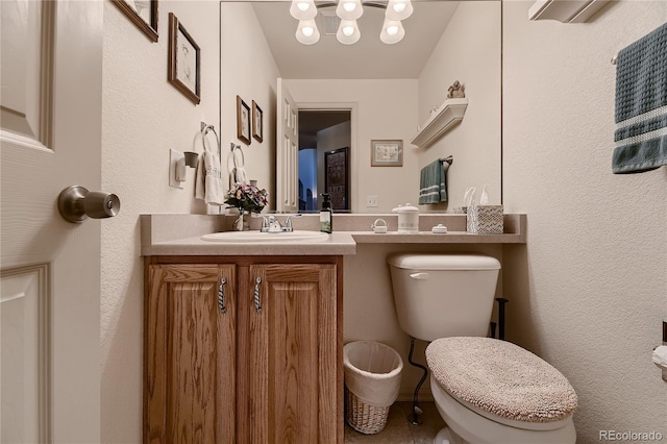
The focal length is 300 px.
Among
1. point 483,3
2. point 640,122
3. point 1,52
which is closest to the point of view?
point 1,52

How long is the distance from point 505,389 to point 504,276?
0.86 m

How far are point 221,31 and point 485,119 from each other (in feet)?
4.88

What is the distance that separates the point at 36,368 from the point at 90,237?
0.62 feet

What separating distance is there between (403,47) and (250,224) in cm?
129

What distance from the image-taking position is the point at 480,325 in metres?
1.33

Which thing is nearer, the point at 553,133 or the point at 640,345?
the point at 640,345

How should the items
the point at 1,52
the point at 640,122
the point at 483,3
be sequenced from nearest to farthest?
the point at 1,52
the point at 640,122
the point at 483,3

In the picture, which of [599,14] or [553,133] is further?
[553,133]

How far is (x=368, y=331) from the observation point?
1.59 meters

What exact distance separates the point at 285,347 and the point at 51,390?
24.0 inches

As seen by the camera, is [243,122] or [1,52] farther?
[243,122]

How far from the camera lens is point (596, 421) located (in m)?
1.00

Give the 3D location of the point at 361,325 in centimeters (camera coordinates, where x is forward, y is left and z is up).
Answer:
(159, -15, -55)

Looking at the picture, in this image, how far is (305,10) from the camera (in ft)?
5.14

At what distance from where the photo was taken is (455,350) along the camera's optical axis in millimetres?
1051

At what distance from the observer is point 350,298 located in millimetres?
1591

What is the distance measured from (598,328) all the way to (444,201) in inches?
33.5

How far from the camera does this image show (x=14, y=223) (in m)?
0.36

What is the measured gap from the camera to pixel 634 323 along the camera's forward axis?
2.85 feet

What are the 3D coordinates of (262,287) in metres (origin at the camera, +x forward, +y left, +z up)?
(0.95, 0.23, -0.21)

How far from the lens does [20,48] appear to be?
37 cm

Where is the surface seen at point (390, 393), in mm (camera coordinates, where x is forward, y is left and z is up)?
(1269, -242, -730)
